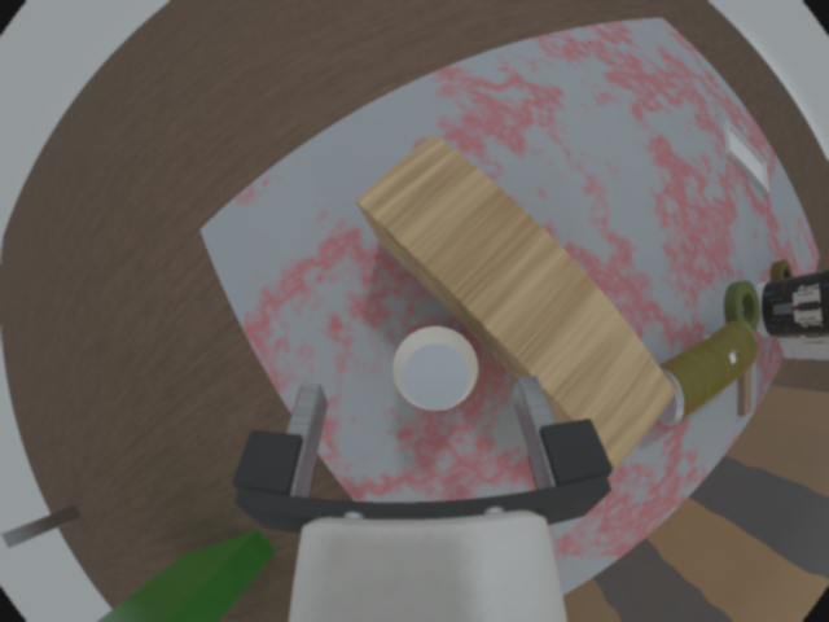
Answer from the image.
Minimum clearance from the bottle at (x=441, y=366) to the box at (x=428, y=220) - 10 millimeters
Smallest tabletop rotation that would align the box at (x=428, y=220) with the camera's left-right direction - 45 deg
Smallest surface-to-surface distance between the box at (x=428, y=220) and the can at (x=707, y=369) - 27 millimeters
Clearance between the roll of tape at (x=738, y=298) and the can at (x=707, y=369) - 13 millimeters
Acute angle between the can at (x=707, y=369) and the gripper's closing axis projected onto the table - 15 deg
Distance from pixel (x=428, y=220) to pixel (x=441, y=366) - 75 millimeters
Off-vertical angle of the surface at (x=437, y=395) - 90 deg
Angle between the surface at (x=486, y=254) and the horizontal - 0 deg
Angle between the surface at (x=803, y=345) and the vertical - 0 deg
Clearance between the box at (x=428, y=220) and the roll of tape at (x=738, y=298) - 173 millimeters
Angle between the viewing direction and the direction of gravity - 5 deg
